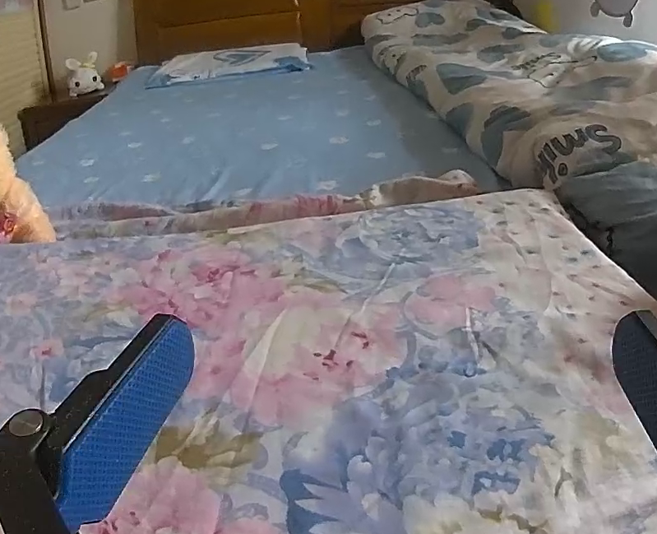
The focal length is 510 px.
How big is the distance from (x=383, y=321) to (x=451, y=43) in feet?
4.938

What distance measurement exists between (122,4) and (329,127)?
1.713 m

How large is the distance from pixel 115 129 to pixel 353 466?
1347mm

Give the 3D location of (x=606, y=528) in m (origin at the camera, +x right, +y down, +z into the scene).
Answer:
(0.126, 0.136, 0.198)

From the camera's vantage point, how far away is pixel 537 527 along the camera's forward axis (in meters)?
0.212

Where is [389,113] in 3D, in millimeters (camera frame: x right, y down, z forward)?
(149, -381, 1216)

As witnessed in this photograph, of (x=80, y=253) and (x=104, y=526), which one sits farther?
(x=80, y=253)

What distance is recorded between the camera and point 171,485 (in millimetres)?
263

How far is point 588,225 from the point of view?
52.1cm

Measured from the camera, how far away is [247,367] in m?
0.352

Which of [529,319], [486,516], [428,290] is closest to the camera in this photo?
[486,516]

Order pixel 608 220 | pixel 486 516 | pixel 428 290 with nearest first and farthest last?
pixel 486 516 → pixel 428 290 → pixel 608 220

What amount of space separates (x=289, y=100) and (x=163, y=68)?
0.891 m

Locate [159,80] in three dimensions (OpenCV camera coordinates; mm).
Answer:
(-699, -716, 1870)

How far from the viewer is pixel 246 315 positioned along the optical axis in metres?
0.408

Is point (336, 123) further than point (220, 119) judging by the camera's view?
No

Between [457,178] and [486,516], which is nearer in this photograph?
[486,516]

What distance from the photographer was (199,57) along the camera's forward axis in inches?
81.55

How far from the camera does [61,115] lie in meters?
2.048

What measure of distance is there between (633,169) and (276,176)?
601mm

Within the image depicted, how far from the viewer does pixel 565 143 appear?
22.20 inches

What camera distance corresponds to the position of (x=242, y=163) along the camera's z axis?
985mm

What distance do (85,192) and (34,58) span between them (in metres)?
1.847
